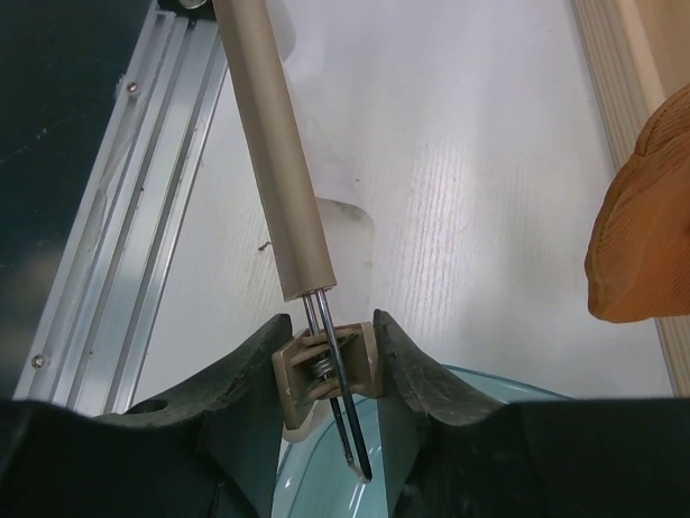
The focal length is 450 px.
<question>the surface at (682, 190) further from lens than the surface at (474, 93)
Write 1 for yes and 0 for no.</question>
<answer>0</answer>
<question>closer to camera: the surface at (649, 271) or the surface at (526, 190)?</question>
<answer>surface at (649, 271)</answer>
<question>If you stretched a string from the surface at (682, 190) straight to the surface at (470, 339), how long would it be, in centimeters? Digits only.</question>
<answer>19.4</answer>
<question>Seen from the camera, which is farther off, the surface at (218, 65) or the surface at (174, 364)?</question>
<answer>surface at (218, 65)</answer>
